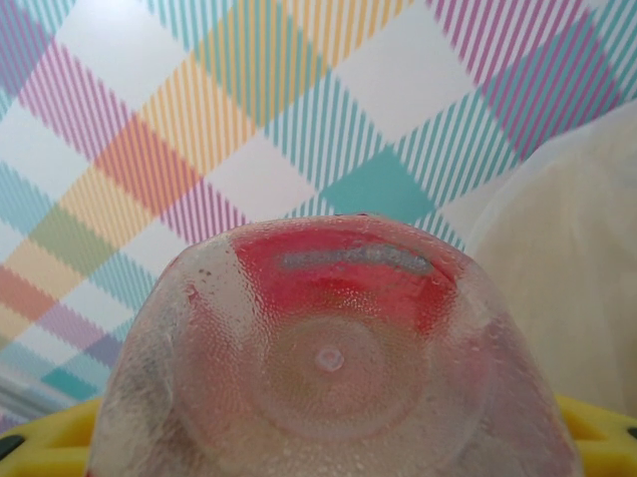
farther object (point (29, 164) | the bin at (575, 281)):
point (29, 164)
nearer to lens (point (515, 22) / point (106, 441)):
point (106, 441)
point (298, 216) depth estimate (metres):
0.433
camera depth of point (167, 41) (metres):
0.336
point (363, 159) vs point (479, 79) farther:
point (363, 159)
